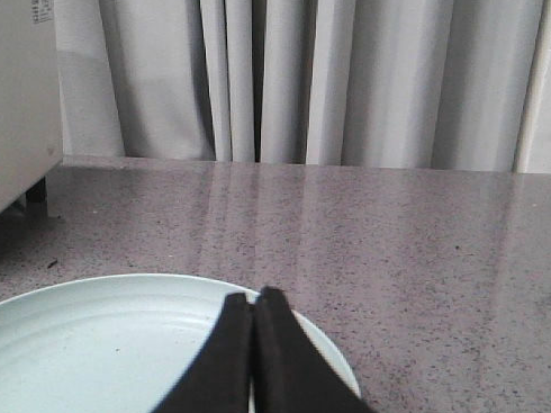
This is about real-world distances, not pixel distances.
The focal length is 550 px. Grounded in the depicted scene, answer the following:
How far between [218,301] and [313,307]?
0.068 meters

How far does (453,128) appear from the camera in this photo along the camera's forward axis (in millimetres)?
709

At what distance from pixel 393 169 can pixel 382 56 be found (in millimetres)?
140

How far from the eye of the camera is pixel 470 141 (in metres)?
0.703

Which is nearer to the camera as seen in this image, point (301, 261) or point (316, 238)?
point (301, 261)

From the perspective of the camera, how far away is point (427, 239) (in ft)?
1.552

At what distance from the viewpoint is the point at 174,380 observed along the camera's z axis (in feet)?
0.880

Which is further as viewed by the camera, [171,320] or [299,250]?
[299,250]

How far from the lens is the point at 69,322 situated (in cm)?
30.4

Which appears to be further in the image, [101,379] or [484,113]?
[484,113]

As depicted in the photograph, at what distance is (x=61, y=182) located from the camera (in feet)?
1.839

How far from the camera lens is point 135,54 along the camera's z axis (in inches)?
26.37

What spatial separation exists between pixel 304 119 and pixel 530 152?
0.280 m

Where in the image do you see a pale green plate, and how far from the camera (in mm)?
(43,362), 276 mm

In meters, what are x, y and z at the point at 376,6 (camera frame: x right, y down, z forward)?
(0.122, -0.243, 0.665)

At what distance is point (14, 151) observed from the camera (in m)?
0.411

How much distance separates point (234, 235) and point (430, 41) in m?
0.369

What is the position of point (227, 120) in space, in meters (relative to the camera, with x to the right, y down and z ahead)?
(-0.059, -0.105, 0.672)
